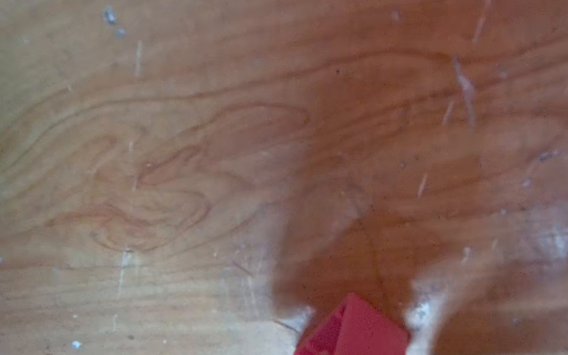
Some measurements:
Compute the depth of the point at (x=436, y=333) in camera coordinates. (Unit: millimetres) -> 90 millimetres
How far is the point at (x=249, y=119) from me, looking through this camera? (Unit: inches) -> 3.4 inches
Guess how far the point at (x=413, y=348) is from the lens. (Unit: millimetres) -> 95 millimetres
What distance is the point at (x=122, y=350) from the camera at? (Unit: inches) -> 5.7 inches
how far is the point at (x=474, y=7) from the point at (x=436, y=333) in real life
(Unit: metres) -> 0.075 metres
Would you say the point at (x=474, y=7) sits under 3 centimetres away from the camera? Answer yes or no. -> no
